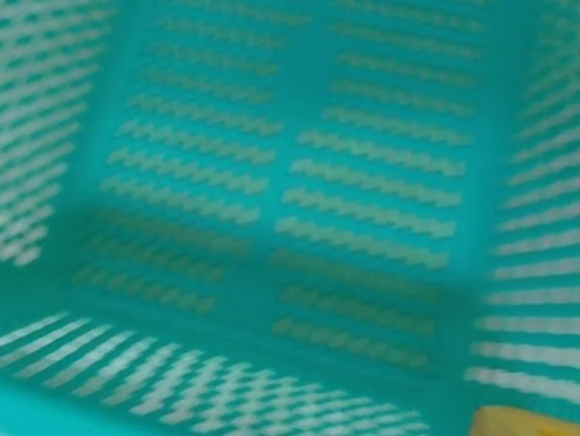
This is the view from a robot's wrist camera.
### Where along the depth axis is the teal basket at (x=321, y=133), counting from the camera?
Around 30cm

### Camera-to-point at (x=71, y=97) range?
Around 28cm

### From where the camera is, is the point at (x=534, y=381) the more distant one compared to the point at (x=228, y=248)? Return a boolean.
False

